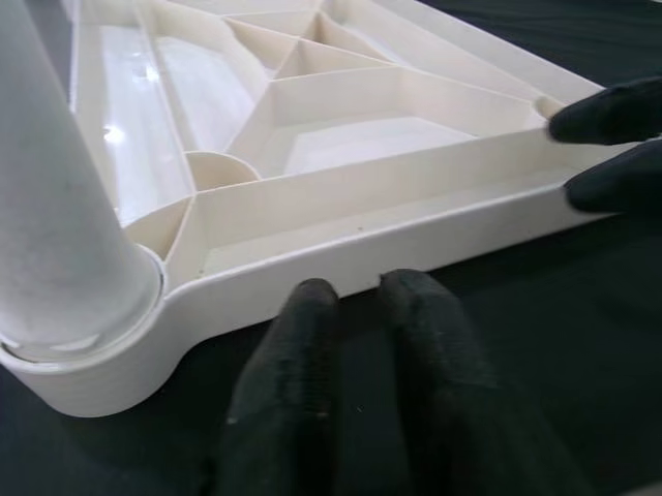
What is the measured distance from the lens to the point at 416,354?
0.221ft

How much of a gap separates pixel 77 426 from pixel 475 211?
6.34 inches

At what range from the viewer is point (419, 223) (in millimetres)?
160

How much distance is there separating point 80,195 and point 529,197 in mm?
173

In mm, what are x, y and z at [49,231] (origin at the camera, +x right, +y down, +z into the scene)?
(-64, -4, 93)

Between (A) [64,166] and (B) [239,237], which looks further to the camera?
(B) [239,237]

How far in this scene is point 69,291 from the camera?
10.5 cm

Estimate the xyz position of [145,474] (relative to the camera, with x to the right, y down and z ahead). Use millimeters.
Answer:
(-56, 66, 123)

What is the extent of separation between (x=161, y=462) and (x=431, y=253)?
0.12 meters

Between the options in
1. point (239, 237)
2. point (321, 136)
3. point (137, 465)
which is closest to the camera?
point (137, 465)

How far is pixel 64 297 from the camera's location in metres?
0.10

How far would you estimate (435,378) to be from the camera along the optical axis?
62mm

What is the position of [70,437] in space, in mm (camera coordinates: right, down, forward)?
(-81, 57, 129)

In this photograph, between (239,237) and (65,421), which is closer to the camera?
(65,421)

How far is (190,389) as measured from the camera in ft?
0.47

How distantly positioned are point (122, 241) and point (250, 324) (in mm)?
58

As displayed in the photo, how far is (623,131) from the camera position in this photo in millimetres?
192

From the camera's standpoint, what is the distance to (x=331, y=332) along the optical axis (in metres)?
0.07

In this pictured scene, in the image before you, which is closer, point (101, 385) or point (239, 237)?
point (101, 385)

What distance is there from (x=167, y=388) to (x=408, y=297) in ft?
0.33

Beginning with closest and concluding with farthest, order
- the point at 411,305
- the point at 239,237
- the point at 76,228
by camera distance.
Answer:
the point at 411,305 → the point at 76,228 → the point at 239,237

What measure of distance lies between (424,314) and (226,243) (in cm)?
12.7

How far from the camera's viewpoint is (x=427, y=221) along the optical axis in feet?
0.53
